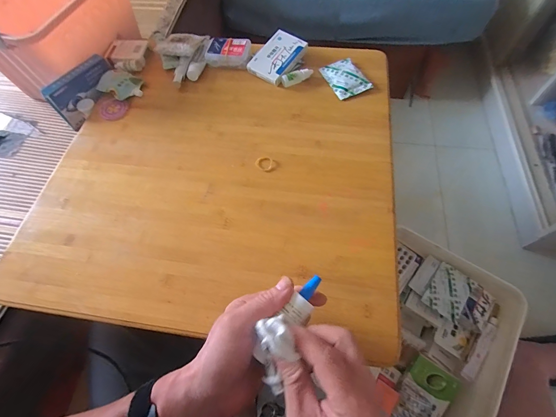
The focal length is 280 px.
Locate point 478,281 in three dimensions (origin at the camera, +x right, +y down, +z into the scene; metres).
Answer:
(0.394, 0.143, 0.555)

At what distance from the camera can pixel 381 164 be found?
1.495 feet

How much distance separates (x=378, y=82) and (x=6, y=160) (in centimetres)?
75.5

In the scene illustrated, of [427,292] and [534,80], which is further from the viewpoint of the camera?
[534,80]

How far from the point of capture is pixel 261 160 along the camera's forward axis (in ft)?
1.549

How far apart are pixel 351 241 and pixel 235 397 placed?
9.46 inches

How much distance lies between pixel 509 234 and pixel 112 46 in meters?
1.288

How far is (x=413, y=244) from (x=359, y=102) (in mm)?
302

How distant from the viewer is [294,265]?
391 mm

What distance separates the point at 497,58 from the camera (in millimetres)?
1146

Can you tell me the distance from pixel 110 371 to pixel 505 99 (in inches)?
59.02

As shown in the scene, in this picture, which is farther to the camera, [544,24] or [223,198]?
[544,24]

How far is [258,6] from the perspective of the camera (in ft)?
3.339

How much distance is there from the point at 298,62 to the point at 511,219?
36.45 inches

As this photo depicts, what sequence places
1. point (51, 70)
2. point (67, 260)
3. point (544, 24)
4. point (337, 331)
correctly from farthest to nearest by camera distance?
point (544, 24)
point (51, 70)
point (67, 260)
point (337, 331)

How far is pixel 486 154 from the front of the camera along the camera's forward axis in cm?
112.5

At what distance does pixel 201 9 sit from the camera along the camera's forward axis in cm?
98.8

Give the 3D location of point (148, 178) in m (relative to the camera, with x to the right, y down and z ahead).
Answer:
(-0.214, -0.049, 0.466)

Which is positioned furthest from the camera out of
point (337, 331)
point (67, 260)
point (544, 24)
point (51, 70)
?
point (544, 24)

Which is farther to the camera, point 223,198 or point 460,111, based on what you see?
point 460,111

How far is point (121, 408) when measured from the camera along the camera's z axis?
259mm

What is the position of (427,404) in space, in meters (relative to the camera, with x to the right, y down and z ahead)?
(0.265, 0.348, 0.501)

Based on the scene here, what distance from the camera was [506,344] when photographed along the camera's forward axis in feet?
1.604
